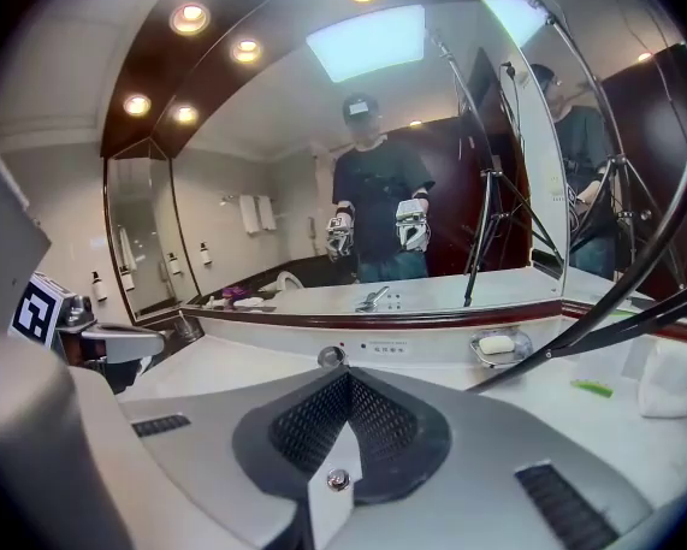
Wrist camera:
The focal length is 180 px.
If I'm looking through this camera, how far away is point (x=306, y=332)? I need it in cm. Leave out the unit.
45.1
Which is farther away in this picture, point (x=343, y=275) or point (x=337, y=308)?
point (x=343, y=275)
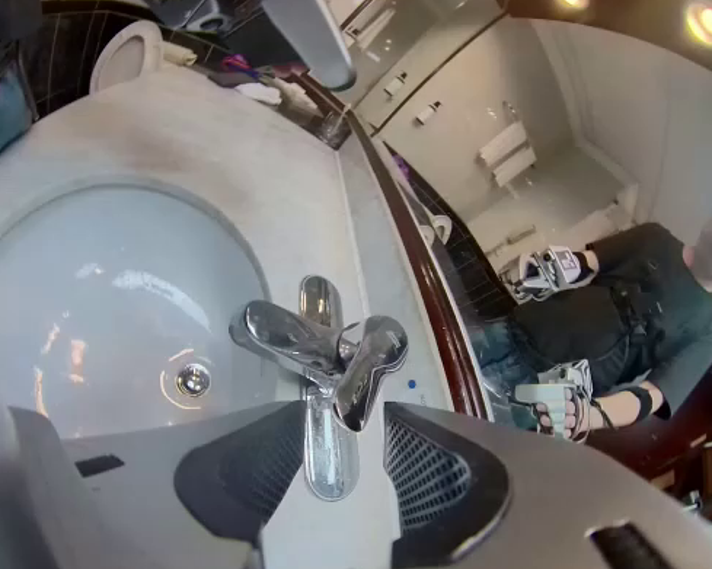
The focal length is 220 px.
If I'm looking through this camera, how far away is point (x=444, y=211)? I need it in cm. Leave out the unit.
166.6
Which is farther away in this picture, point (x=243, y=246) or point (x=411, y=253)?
point (x=411, y=253)
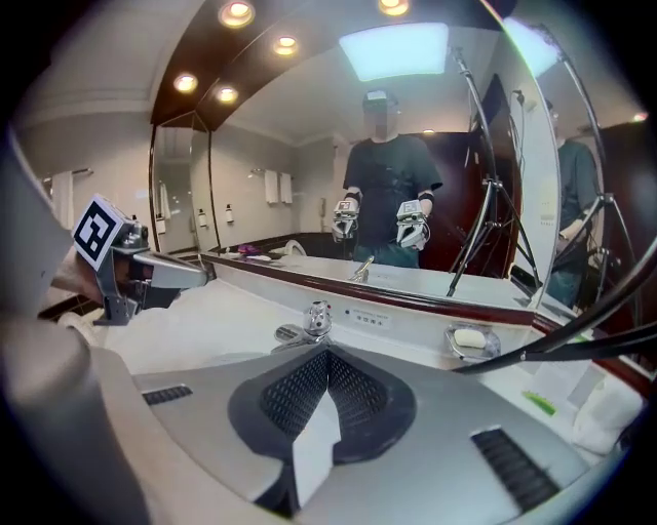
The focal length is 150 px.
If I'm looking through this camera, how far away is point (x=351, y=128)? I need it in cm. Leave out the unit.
154.9
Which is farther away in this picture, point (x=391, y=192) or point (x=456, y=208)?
point (x=456, y=208)
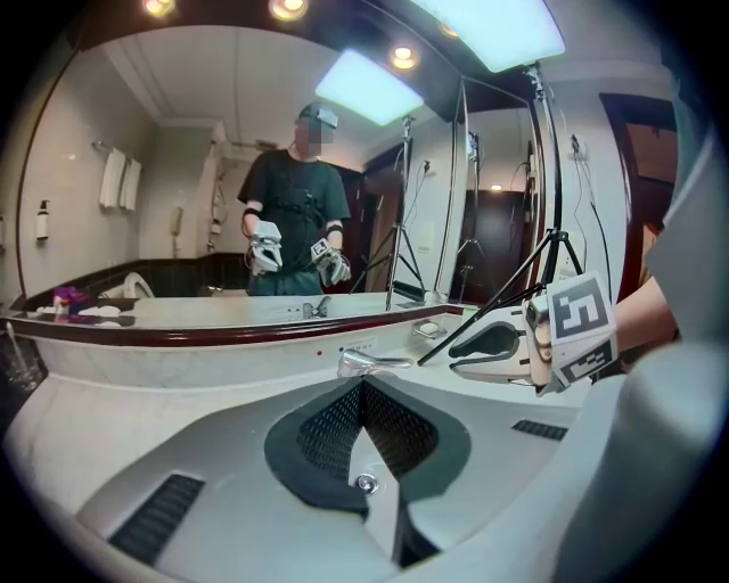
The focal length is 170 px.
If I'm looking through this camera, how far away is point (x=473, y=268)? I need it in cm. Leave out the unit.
81.7
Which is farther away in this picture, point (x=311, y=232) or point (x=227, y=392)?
point (x=311, y=232)
